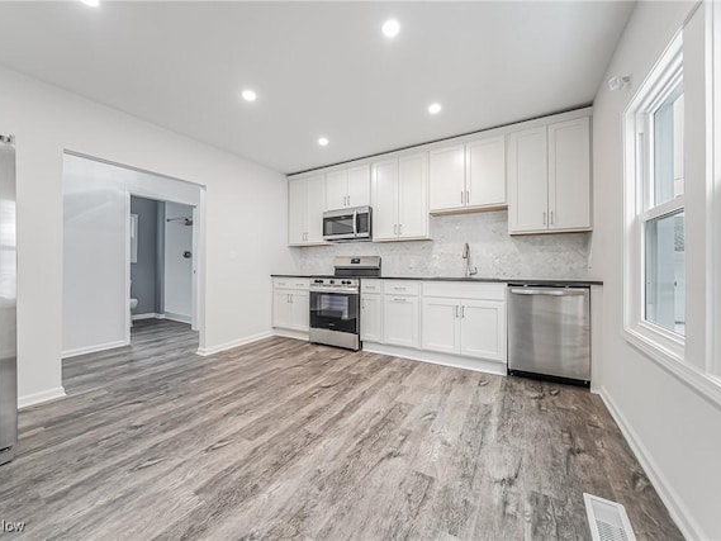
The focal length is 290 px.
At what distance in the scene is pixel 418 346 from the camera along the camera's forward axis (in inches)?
130

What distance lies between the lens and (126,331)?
13.2 ft

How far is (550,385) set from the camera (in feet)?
8.51

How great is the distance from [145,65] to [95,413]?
2.53 meters

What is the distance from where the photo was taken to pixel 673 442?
1263 millimetres

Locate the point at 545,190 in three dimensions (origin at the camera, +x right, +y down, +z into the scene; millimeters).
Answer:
(1814, -783, 2884)

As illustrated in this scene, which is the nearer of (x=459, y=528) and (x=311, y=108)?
(x=459, y=528)

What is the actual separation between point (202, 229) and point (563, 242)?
402 centimetres

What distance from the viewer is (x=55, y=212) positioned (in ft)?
7.77

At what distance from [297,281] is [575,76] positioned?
360cm

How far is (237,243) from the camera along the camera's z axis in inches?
154

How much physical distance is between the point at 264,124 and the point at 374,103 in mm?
1184

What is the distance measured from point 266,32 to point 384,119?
139 cm

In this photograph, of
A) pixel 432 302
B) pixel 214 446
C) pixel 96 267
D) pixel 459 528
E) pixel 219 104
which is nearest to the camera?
pixel 459 528

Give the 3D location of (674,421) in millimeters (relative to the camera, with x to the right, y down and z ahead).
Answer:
(1349, 646, 1265)

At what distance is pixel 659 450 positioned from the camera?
1.38 m

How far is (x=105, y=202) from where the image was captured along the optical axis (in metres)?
3.89

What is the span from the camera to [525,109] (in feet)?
9.09

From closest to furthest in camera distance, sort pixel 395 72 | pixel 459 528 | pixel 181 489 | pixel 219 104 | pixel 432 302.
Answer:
pixel 459 528 → pixel 181 489 → pixel 395 72 → pixel 219 104 → pixel 432 302

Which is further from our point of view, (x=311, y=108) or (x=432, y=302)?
(x=432, y=302)

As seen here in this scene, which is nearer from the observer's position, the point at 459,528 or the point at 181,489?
the point at 459,528

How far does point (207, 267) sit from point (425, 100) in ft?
9.70

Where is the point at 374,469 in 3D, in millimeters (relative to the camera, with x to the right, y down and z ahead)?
(73, 1018, 1510)
